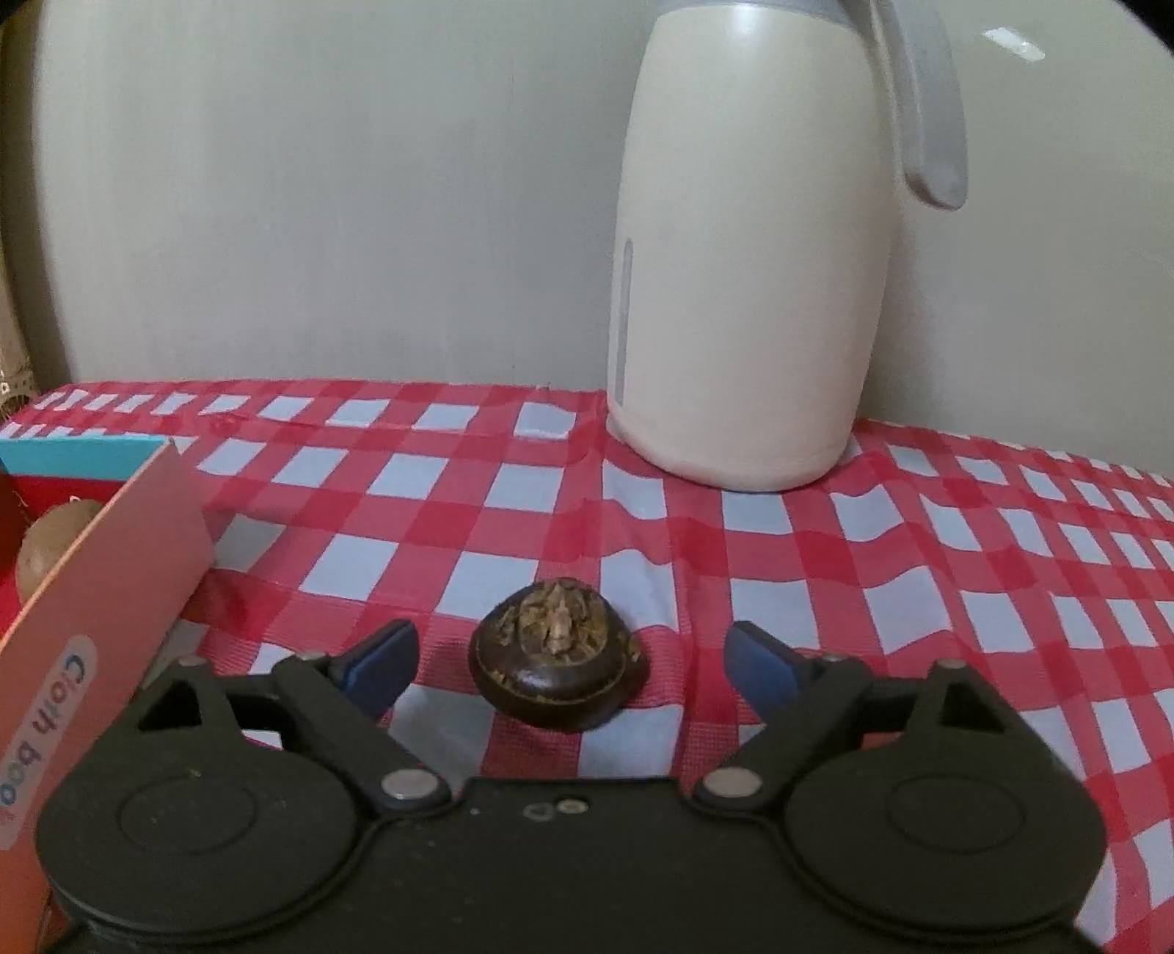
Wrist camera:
**Question:** Which is horizontally closer to the image's left edge, the cream jug or the dark round fruit @ column 560, row 674?
**Answer:** the dark round fruit

**Question:** To make space for a caption beside the dark round fruit @ column 560, row 674, away from the cream jug, should the image be padded on the right or left edge?
**Answer:** left

